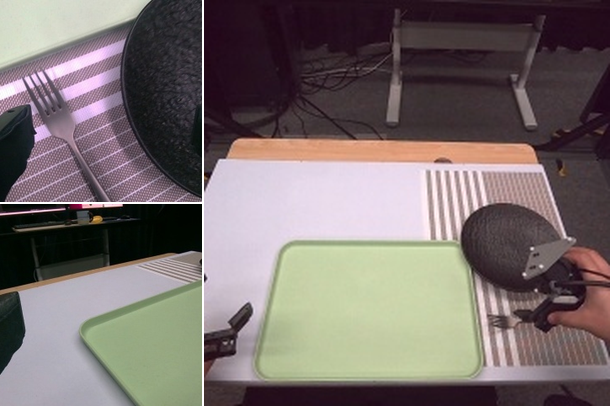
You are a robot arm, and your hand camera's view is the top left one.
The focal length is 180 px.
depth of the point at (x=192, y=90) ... 17.6 cm
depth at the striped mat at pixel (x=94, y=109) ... 16.8 cm
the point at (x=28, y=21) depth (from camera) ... 16.6 cm
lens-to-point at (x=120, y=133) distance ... 16.8 cm
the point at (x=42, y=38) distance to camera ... 16.6 cm
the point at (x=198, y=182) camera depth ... 15.6 cm
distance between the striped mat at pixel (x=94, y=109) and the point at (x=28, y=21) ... 10.2 cm
